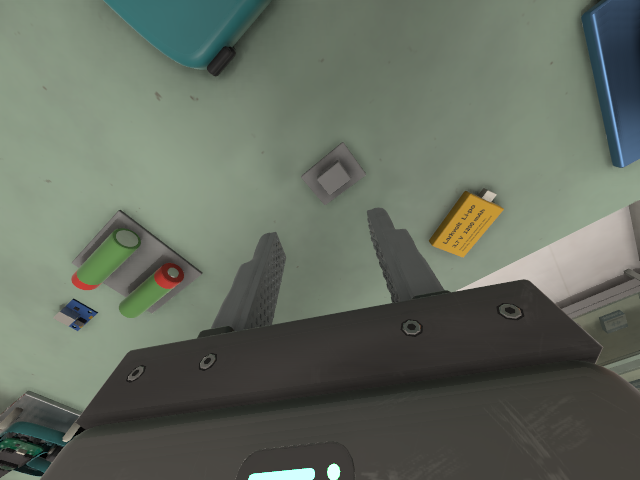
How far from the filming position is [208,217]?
209 millimetres

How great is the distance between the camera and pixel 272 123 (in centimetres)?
17.3

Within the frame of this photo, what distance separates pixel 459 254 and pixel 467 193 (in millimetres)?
54

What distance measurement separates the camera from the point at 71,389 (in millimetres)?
341

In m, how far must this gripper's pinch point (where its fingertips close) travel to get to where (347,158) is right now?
0.065

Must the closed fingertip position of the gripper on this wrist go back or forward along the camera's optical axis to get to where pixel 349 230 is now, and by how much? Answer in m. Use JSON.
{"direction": "forward", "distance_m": 0.062}

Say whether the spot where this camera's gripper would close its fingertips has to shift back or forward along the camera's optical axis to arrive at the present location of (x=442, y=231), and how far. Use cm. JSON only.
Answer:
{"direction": "forward", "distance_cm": 5.3}

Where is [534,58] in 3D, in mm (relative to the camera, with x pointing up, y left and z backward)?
(111, -132, -154)

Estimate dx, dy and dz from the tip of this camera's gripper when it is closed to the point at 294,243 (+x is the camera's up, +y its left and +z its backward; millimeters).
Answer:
(-6, 25, -69)

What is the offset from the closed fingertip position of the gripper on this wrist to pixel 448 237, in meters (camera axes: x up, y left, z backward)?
(-0.001, -0.104, -0.055)

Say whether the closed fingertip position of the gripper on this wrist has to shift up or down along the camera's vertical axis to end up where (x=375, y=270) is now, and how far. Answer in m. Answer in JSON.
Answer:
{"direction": "down", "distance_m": 0.032}

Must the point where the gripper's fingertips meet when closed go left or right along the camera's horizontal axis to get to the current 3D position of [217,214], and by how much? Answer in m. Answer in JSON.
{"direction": "left", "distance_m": 0.088}

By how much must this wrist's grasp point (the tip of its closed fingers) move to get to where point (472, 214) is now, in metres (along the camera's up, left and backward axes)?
(0.017, -0.117, -0.044)

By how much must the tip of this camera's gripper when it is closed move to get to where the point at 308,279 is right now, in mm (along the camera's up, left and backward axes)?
(-41, 14, -90)

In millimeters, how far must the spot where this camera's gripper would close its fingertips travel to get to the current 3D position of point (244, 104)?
103

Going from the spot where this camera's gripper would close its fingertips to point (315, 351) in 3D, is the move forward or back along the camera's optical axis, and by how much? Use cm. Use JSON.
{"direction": "back", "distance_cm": 9.5}

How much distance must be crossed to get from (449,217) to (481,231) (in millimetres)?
30

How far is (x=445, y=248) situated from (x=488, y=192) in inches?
2.10

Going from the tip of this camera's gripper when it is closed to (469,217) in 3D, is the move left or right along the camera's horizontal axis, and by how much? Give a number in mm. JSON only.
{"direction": "right", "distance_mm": 116}

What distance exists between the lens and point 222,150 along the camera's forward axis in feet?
0.598
